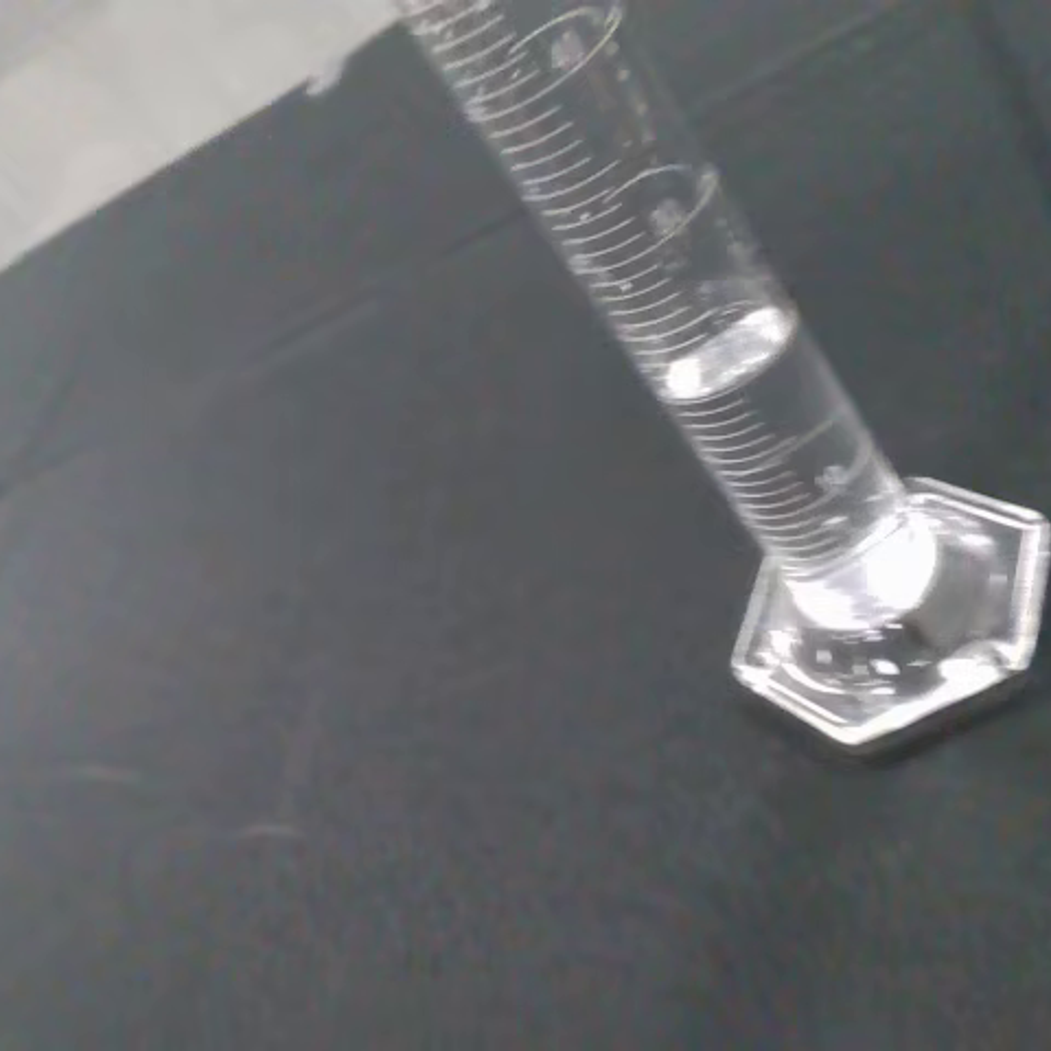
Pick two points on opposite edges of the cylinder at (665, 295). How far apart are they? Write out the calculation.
Real size ≈ 2.6 cm
Edge pixels: (614, 330), (752, 238)
Size in the image = √((752 − 614)² + (330 − 238)²) = 166 px
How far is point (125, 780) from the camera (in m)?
0.38
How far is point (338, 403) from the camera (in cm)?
47.4
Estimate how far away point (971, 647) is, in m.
0.24
